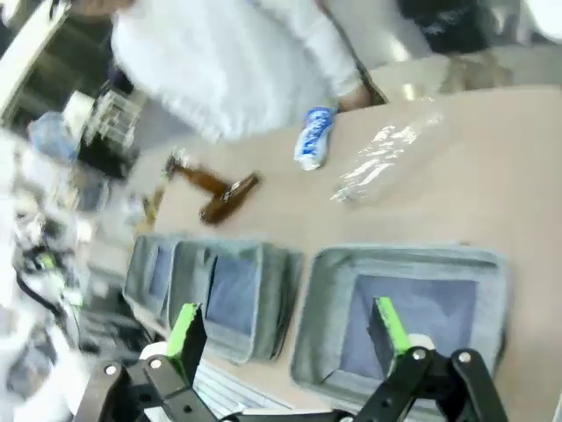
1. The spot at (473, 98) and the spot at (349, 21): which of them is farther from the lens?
The spot at (349, 21)
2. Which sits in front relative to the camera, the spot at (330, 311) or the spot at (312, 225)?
The spot at (330, 311)
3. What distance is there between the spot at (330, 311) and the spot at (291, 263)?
136 mm
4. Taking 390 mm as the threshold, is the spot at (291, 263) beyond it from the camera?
Yep
